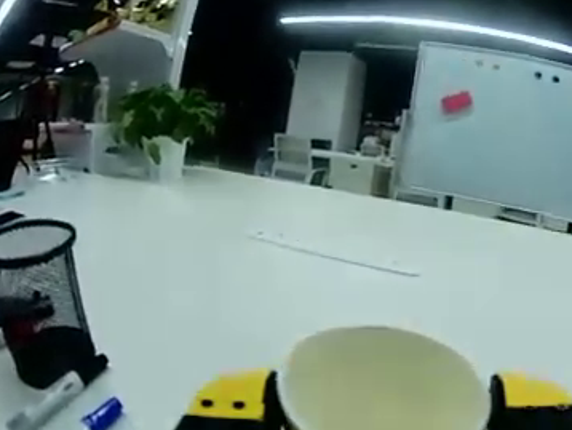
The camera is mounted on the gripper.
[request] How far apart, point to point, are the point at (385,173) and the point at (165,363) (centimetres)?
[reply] 333 cm
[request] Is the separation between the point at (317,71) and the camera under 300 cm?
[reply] no
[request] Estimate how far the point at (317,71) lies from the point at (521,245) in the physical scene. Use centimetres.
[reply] 576 cm
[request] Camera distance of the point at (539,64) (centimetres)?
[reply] 87 cm
